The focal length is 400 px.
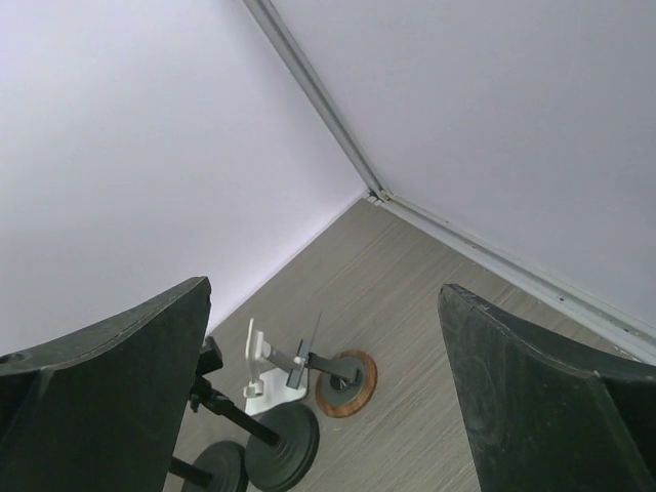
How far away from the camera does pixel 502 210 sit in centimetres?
49.0

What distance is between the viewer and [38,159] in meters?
0.61

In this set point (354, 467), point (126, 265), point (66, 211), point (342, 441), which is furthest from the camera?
point (126, 265)

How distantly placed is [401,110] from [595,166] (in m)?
0.26

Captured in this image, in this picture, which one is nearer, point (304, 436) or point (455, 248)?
point (304, 436)

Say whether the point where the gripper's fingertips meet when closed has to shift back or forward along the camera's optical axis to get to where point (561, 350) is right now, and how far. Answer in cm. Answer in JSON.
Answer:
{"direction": "back", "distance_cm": 6.5}

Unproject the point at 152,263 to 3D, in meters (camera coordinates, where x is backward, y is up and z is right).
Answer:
(-0.744, -0.034, -0.330)

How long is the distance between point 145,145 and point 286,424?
0.50 meters

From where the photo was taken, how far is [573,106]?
0.961 ft

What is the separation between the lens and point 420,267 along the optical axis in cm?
60.0

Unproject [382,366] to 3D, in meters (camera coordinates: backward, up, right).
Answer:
(-0.519, -0.156, 0.069)

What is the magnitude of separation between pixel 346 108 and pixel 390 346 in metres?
0.41

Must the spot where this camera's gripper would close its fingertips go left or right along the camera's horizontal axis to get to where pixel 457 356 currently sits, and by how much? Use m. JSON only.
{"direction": "right", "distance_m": 0.044}

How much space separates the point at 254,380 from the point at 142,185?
0.39 meters

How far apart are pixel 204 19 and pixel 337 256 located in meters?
0.45

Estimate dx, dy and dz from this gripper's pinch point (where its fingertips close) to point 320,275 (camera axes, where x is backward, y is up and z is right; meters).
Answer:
(-0.578, -0.035, -0.014)

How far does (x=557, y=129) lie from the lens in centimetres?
32.2

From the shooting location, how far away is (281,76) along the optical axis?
712 millimetres

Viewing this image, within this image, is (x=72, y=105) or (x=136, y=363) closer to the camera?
(x=136, y=363)

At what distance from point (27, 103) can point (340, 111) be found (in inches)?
19.15

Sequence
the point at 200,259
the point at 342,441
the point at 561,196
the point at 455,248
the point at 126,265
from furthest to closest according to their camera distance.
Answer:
the point at 200,259 > the point at 126,265 > the point at 455,248 > the point at 342,441 > the point at 561,196

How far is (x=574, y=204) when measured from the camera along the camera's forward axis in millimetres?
372

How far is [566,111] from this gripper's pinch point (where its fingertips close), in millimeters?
266

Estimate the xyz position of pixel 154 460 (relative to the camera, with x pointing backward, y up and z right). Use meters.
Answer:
(-0.104, -0.057, -0.046)

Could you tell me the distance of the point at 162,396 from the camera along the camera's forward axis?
0.11m

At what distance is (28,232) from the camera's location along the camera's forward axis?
0.64 meters

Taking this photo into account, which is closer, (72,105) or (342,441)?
(342,441)
